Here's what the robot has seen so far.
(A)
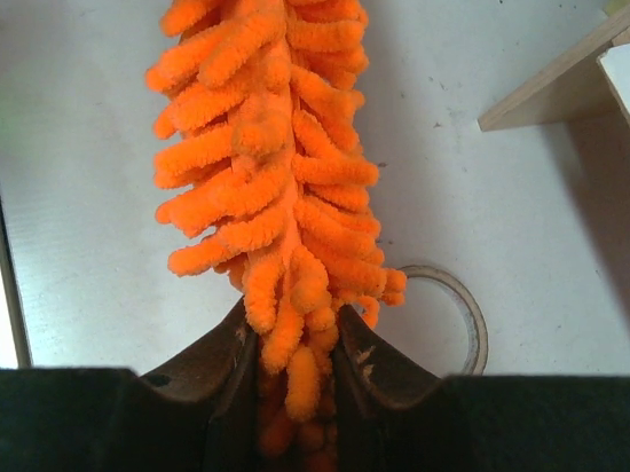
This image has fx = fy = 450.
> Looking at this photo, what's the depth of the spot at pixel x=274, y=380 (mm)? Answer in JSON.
{"answer_mm": 113}
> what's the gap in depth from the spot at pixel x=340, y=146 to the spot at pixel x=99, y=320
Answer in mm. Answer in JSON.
{"answer_mm": 111}
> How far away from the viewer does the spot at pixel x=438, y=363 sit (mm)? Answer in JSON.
{"answer_mm": 300}
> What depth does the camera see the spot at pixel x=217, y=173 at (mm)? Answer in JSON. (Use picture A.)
{"answer_mm": 125}
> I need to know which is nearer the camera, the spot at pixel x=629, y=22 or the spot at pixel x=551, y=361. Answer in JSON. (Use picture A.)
{"answer": "spot at pixel x=629, y=22"}
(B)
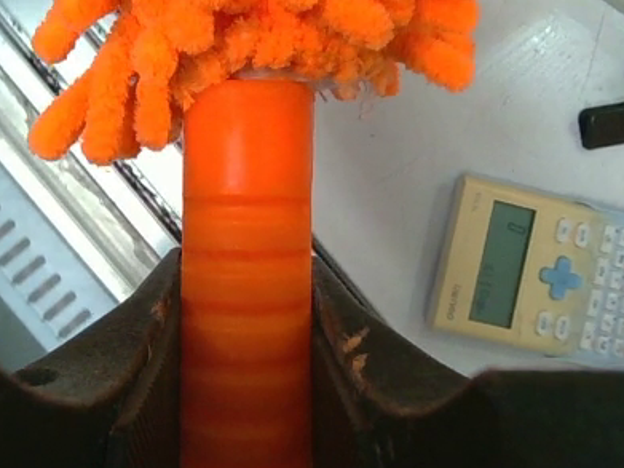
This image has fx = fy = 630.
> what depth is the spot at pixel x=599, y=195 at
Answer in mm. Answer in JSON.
{"answer_mm": 343}
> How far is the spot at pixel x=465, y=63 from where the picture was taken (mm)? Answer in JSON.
{"answer_mm": 115}
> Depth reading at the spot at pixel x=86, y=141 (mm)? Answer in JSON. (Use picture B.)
{"answer_mm": 104}
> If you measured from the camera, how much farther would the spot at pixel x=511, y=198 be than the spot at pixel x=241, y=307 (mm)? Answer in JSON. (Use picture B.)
{"answer_mm": 214}
